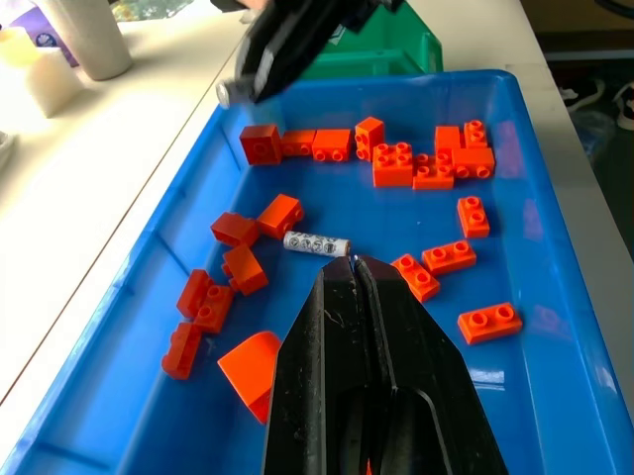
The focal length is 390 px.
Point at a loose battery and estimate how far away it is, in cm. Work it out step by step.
Location: (315, 244)
Edge pixels: (283, 239), (350, 250)
Size in pixels = √((350 − 283)² + (250 − 239)²) = 68 px
True size ≈ 4.8 cm
Depth = focal length × true size / size in pixels = 390 × 4.8 / 68 = 27.5 cm
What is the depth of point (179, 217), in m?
0.254
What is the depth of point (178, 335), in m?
0.230
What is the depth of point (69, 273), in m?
0.299
